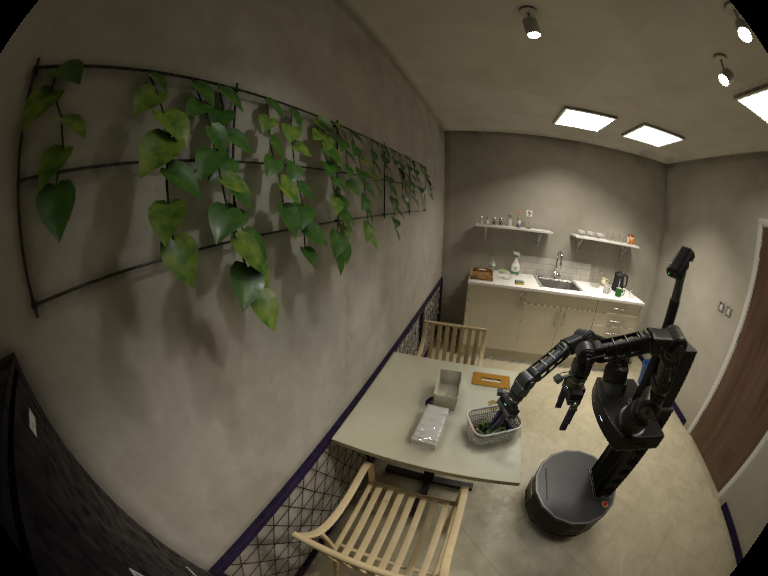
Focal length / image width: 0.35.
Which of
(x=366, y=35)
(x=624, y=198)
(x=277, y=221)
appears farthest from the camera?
(x=624, y=198)

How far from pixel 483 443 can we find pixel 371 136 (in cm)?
145.1

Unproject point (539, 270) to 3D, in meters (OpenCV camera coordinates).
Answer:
(1.886, -0.212, 2.915)

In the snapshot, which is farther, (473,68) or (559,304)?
(559,304)

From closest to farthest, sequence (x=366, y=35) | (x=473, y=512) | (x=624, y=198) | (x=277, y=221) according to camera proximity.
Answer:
(x=277, y=221) → (x=366, y=35) → (x=473, y=512) → (x=624, y=198)

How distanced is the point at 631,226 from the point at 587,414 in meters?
2.279

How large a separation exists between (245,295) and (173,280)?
0.181 metres

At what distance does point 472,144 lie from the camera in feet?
9.124

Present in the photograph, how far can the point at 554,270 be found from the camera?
283.9cm

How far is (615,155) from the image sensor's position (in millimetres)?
2110

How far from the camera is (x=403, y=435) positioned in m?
1.055

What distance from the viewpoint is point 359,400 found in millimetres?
1297

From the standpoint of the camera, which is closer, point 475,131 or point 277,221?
point 277,221

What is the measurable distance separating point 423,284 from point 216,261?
6.877 feet

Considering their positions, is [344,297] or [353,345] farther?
[353,345]

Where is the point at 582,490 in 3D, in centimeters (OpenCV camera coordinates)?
(116.8, 119.2, 96.7)

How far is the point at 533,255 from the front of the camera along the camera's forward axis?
2.901 meters

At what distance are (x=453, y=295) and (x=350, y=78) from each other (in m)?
2.921

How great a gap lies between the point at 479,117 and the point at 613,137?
148.7cm

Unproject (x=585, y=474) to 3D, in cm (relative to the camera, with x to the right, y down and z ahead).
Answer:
(125.2, 115.9, 106.5)

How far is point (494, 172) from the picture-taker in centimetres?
279.3

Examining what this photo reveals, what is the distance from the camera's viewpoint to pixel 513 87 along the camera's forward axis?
55.15 inches

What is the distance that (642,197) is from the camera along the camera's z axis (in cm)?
209.9
